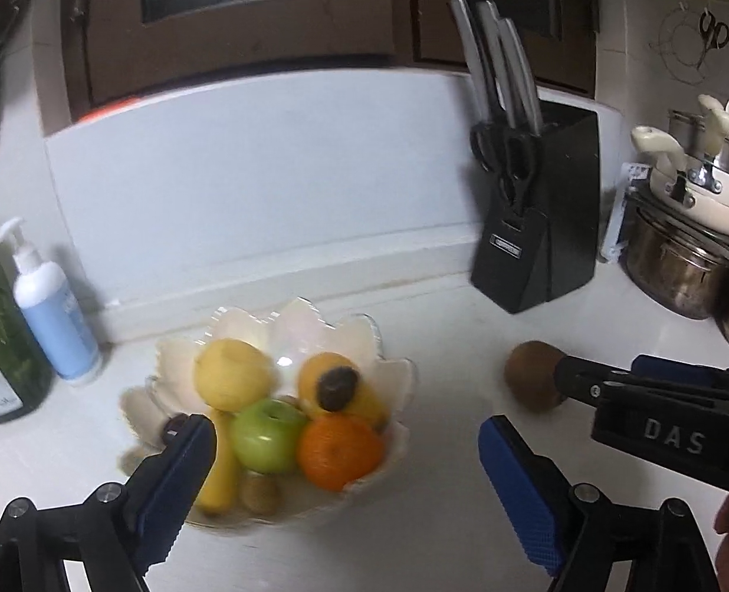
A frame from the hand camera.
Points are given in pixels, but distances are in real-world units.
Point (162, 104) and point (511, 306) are 41.0cm apart.
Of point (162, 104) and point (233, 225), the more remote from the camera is point (233, 225).
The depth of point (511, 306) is 37.9cm.
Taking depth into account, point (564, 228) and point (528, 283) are 7.3cm apart.
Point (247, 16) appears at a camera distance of 26.9cm.
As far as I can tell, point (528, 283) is 36.1cm from the camera.
